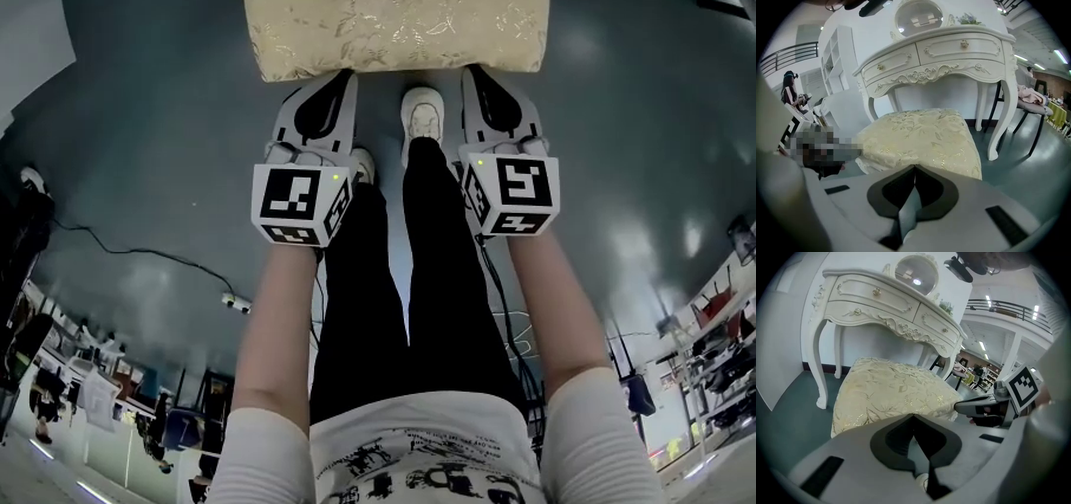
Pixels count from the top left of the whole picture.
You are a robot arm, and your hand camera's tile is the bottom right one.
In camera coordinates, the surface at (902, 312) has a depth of 28.8 cm.
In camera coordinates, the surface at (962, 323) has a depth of 256.2 cm.
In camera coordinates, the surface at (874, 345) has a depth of 70.1 cm.
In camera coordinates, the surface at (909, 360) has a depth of 99.6 cm.
